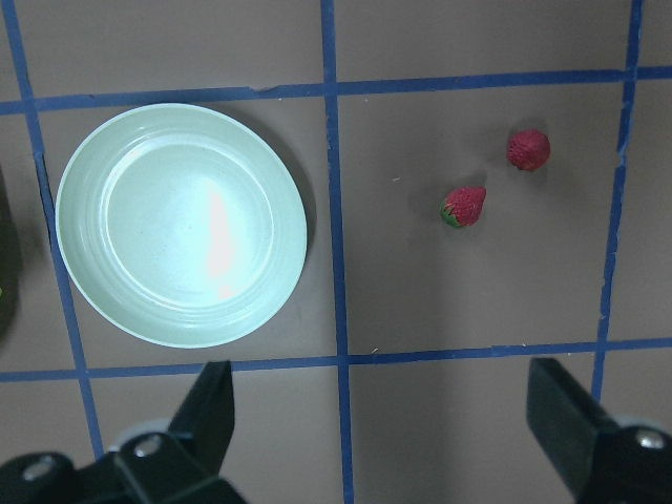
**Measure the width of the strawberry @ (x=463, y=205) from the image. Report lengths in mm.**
Somewhere near 31 mm.

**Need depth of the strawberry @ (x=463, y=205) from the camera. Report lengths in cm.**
Approximately 39.2 cm.

